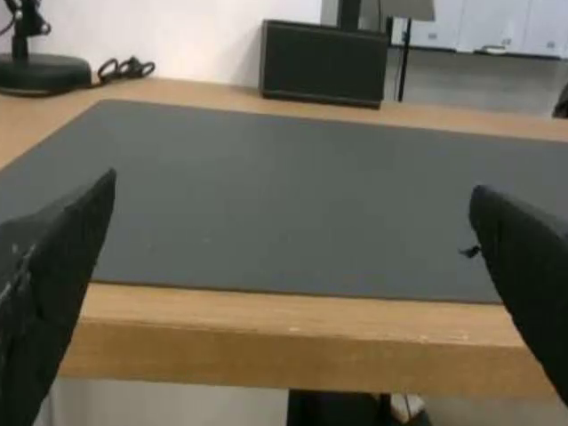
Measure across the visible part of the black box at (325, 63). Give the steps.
True span: about 21.2 cm
Edge pixels: (261, 58), (385, 69)
Span in pixels = sqrt((385 - 261)^2 + (69 - 58)^2) = 124 px
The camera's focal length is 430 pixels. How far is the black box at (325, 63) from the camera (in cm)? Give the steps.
Depth = focal length * true span / span in pixels = 430 * 21.2 / 124 = 73.5 cm
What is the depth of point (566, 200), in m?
0.400
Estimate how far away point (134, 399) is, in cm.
103.0
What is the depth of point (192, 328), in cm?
23.1
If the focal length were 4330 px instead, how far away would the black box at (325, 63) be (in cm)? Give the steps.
Depth = focal length * true span / span in pixels = 4330 * 21.2 / 124 = 740.3 cm
